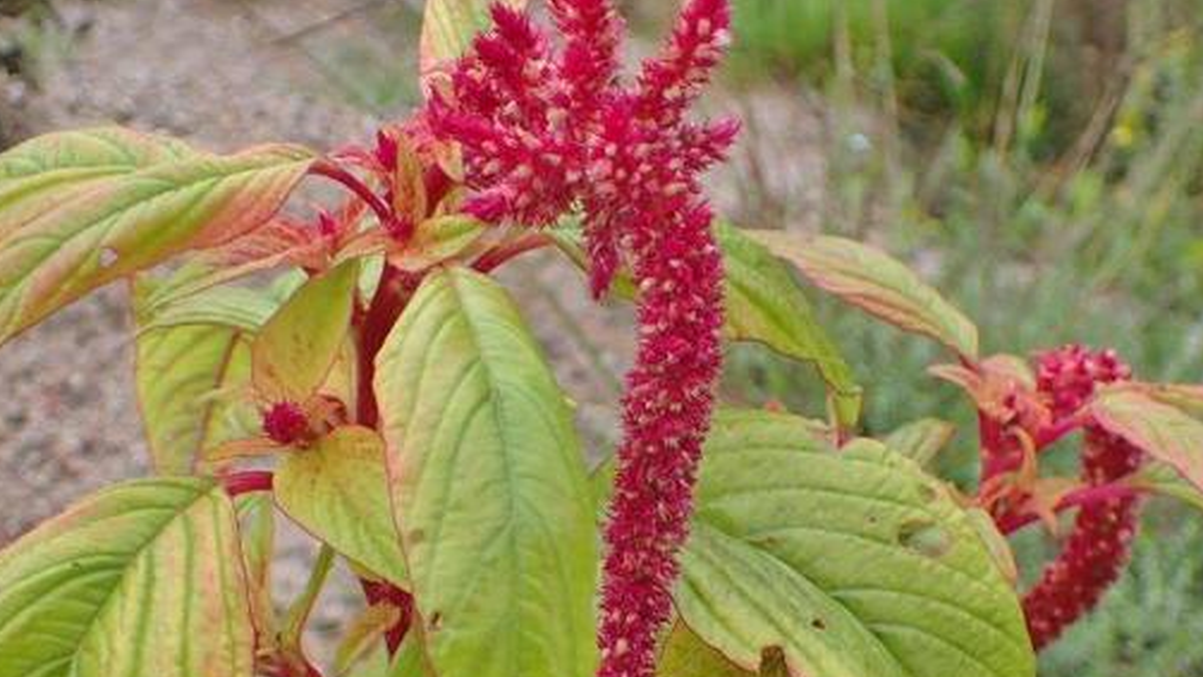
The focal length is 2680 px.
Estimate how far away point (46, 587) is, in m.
0.572
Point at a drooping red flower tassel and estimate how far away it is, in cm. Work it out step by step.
Position in the image: (1096, 517)
Opposite edges: (1053, 642), (1091, 352)
Size in the image = √((1091 − 1053)² + (642 − 352)²) = 292 px
Actual size ≈ 7.8 cm
Depth = focal length × actual size ÷ size in the image = 2680 × 7.8 ÷ 292 = 71.6 cm
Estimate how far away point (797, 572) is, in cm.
59.4
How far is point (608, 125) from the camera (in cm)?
52.6
